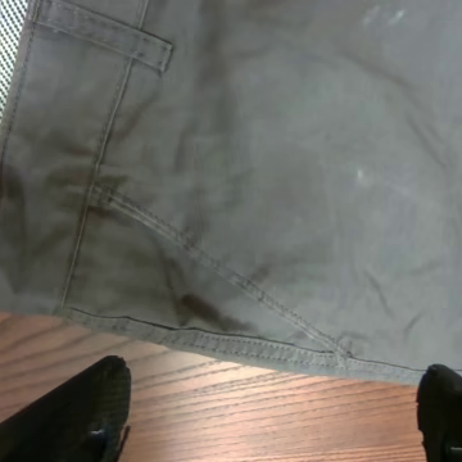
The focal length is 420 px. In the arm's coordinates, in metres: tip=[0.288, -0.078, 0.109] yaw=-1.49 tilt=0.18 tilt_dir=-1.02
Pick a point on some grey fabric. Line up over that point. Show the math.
Grey fabric: pixel (366, 198)
Going straight down, the gripper lands at: (237, 211)
Error right in the picture ≈ 0.067 m
Error up in the picture ≈ 0.005 m
Picture right, in the arm's axes = (cos(yaw), sin(yaw)) = (cos(-1.49), sin(-1.49)) = (0.081, -0.997)
Picture up, in the arm's axes = (-sin(yaw), cos(yaw)) = (0.997, 0.081)
Move = error right × picture right + error up × picture up = 0.067 × (0.081, -0.997) + 0.005 × (0.997, 0.081) = (0.010, -0.066) m
Target = tip + move = (0.288, -0.078) + (0.010, -0.066) = (0.298, -0.144) m
Length of the move = √(0.010² + (-0.066)²) = 0.067 m
Already lined up (within 0.02 m)? 0.067 ≥ 0.02, so no
